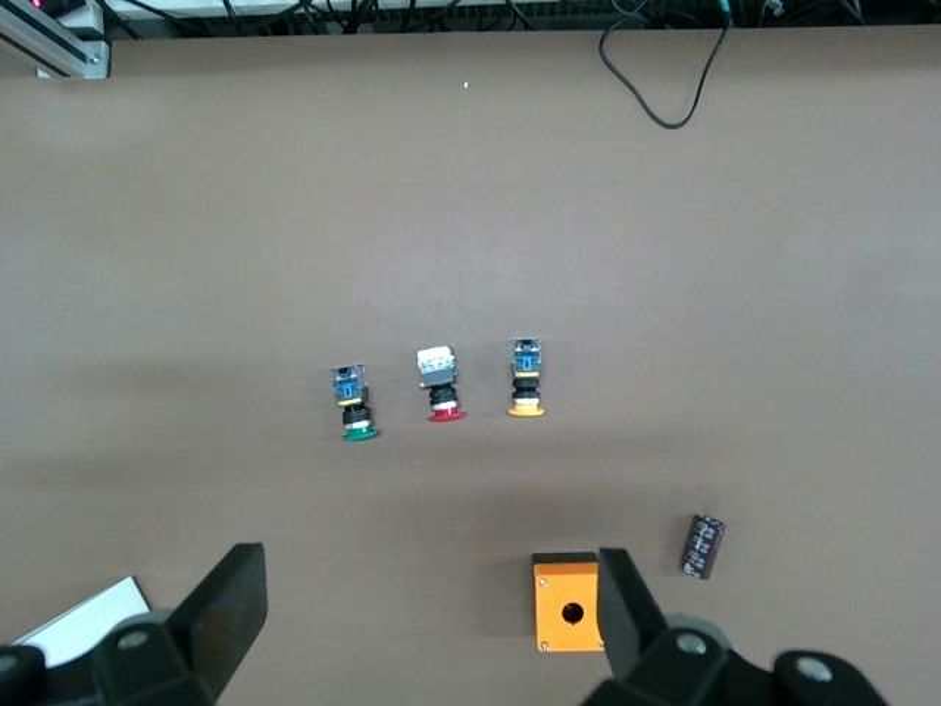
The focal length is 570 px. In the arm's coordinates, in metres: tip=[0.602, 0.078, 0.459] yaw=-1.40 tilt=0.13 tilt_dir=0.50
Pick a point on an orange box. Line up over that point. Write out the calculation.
Orange box: at (563, 577)
Going straight down, the gripper lands at: (479, 413)
Gap right in the image ≈ 0.083 m
Gap up in the image ≈ -0.160 m
Image right, in the arm's axes = (cos(yaw), sin(yaw)) = (cos(-1.40), sin(-1.40)) = (0.170, -0.985)
Image up, in the arm's axes = (-sin(yaw), cos(yaw)) = (0.985, 0.170)
Move = gap right × image right + gap up × image up = 0.083 × (0.170, -0.985) + (-0.160) × (0.985, 0.170) = (-0.143, -0.109) m
New position = tip + move = (0.602, 0.078) + (-0.143, -0.109) = (0.459, -0.031) m
Length of the move = √((-0.143)² + (-0.109)²) = 0.180 m
Lined up before the move (within 0.02 m)? 0.180 ≥ 0.02, so no
